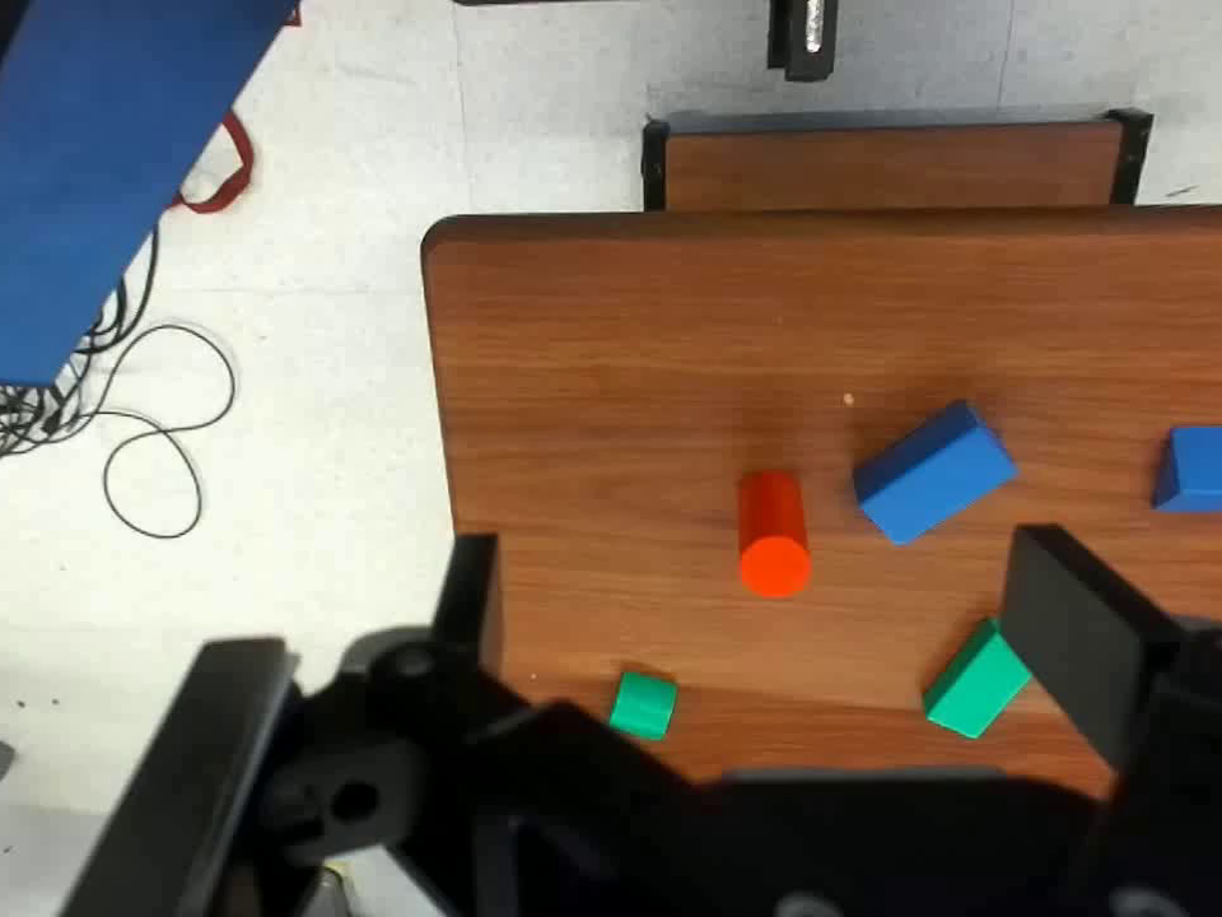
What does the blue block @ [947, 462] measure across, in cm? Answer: 3.9
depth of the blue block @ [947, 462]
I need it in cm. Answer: 39.4
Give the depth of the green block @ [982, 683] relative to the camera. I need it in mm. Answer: 457
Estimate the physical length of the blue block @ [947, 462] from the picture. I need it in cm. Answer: 6.2
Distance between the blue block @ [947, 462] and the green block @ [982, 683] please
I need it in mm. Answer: 131
